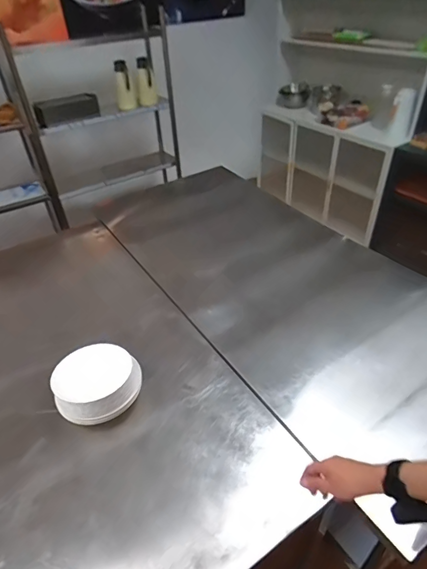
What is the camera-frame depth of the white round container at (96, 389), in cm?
98.8
